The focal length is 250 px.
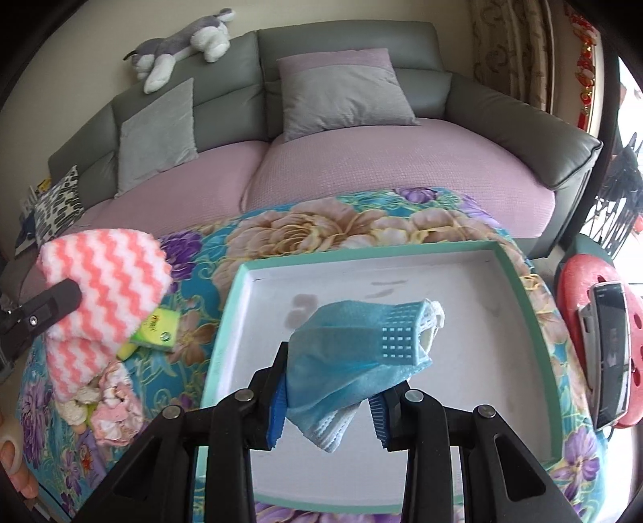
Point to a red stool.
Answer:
(571, 289)

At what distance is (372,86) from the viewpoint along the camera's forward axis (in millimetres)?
561

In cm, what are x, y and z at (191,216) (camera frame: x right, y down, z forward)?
(-27.8, -14.1, 44.7)

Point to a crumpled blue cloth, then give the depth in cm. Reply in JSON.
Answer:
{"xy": [353, 350], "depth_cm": 7.4}

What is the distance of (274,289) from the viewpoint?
271mm

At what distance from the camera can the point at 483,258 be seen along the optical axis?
233 millimetres

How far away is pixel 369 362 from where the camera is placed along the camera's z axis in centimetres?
7.1

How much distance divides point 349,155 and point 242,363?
18.20 inches

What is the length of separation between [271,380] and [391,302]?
17.0cm

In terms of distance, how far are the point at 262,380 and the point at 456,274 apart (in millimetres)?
224

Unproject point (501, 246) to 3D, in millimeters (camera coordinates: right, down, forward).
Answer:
(189, -40, 215)

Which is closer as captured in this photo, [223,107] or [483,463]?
[483,463]

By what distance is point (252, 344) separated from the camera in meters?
0.234

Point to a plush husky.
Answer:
[181,44]

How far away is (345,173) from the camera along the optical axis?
443mm

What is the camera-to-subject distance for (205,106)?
687 mm

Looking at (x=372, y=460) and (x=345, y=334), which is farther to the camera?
(x=372, y=460)

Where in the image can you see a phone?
(611, 354)

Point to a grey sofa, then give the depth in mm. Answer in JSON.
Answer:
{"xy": [502, 108], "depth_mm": 499}

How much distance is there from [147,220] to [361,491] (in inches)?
25.10

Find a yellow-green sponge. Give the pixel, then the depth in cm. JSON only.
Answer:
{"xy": [154, 334], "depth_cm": 22.3}

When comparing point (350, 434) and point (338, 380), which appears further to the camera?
point (350, 434)

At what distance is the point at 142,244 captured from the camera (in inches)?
4.99
